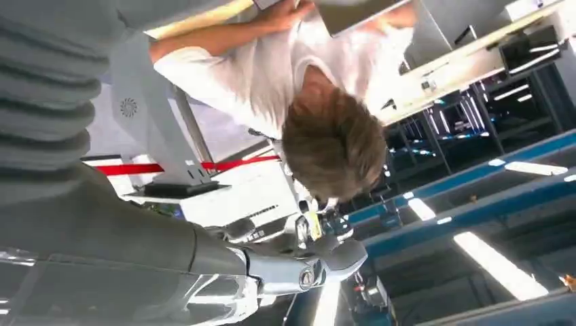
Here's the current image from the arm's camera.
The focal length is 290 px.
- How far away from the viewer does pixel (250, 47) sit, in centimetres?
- Approximately 67 cm.
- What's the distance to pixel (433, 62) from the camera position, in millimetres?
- Approximately 2220 mm.
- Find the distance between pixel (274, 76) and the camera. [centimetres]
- Approximately 68 cm.
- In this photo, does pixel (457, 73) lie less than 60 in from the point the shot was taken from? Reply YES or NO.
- NO.
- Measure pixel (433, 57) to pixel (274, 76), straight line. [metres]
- Approximately 2.01 m.
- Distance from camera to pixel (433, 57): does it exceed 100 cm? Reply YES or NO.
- YES.
